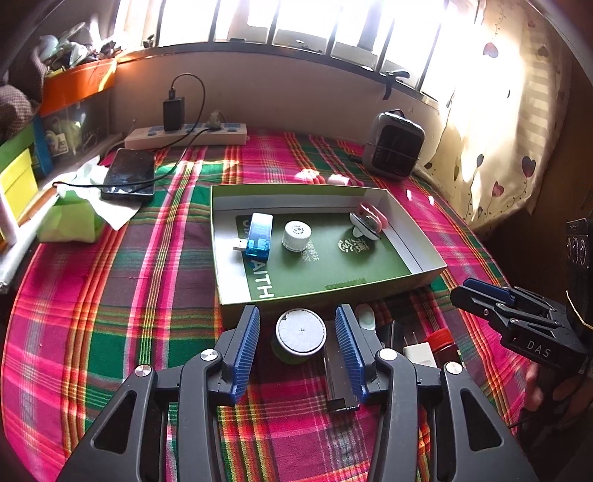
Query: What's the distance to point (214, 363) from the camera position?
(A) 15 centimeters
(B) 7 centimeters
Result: (B) 7 centimeters
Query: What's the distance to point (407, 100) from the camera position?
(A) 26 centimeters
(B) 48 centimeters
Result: (B) 48 centimeters
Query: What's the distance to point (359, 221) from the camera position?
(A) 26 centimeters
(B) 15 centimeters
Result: (A) 26 centimeters
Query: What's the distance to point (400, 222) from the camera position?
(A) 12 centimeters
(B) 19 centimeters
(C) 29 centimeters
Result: (C) 29 centimeters
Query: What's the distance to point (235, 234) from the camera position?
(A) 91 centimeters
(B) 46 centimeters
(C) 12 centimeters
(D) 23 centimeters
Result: (D) 23 centimeters
